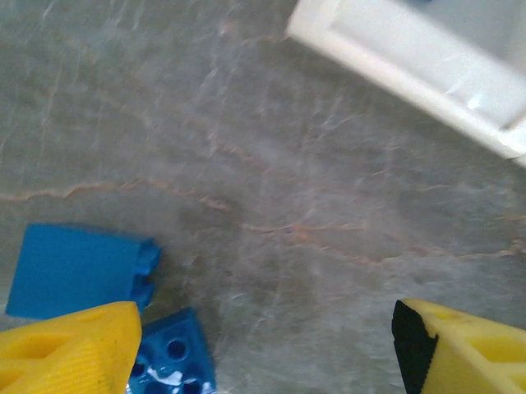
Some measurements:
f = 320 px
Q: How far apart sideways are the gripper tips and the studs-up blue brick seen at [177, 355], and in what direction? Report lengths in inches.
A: Left by 1.3 inches.
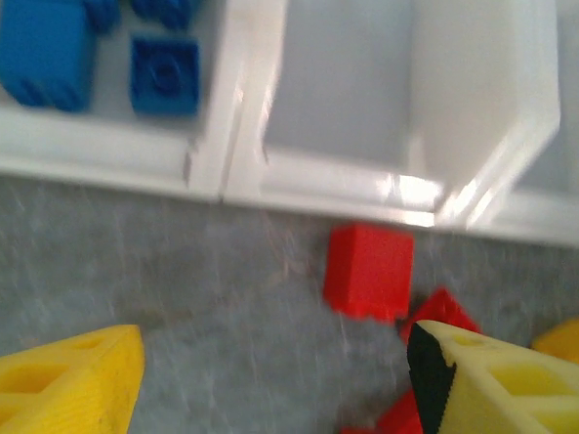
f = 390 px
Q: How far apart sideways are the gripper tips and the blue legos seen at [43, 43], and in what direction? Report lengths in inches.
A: Left by 3.8 inches.
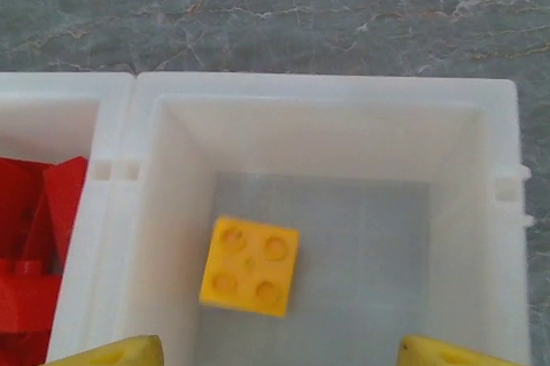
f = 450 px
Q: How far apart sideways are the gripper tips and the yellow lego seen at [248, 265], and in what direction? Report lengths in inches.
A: Left by 0.4 inches.
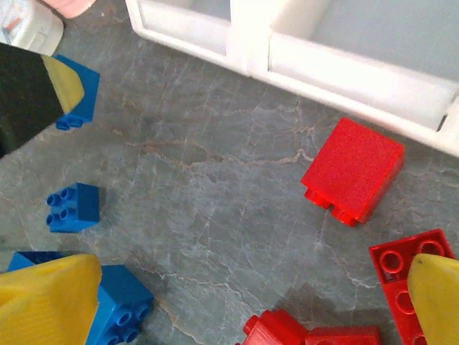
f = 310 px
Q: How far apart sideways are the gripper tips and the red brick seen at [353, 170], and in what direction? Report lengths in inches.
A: Right by 1.8 inches.
